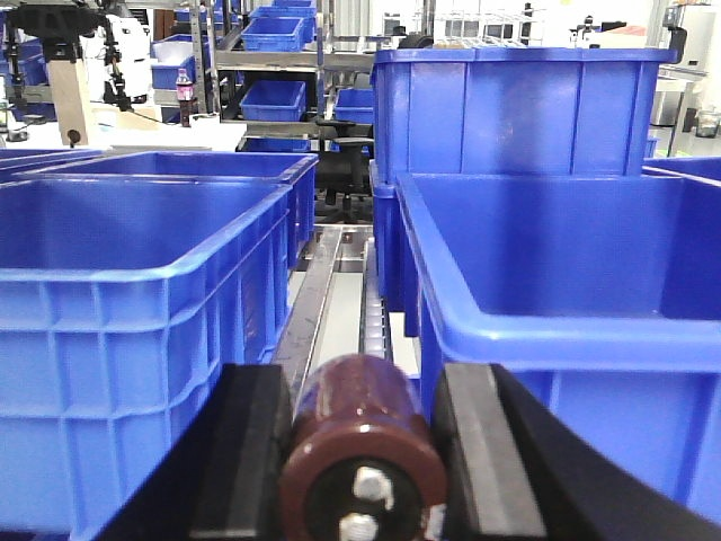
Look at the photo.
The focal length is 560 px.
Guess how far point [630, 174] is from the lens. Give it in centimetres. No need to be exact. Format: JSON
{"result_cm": 67}
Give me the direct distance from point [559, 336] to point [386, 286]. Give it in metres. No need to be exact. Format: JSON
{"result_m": 0.52}
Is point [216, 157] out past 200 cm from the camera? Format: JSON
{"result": false}
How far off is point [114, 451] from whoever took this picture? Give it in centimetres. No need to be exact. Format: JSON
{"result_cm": 31}
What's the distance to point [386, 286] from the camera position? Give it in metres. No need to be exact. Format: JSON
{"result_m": 0.74}
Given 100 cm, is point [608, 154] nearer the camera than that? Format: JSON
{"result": true}
